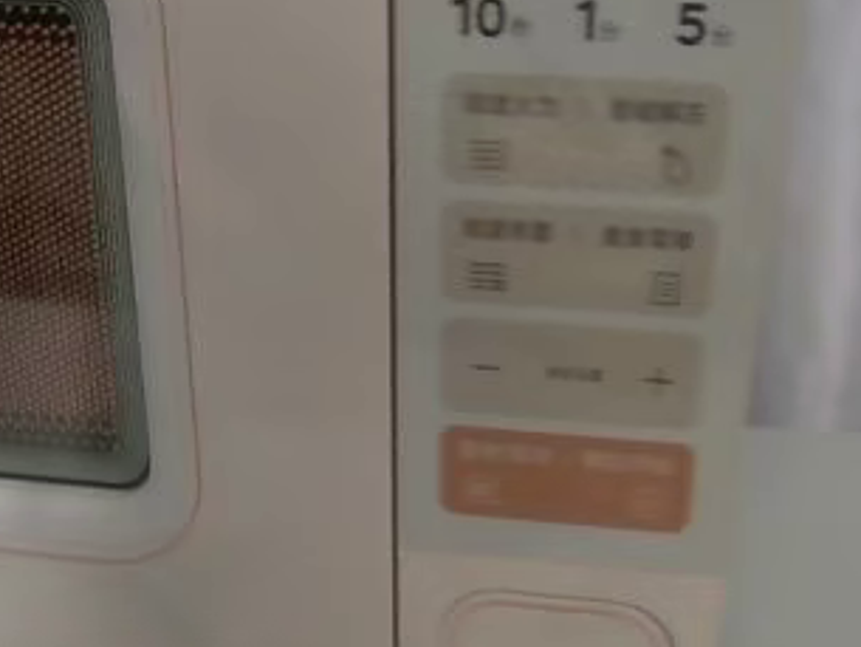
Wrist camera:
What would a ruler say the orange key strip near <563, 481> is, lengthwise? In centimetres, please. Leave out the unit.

5.9

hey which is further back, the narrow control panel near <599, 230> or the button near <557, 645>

button

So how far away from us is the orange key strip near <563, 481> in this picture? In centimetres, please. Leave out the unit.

26.0

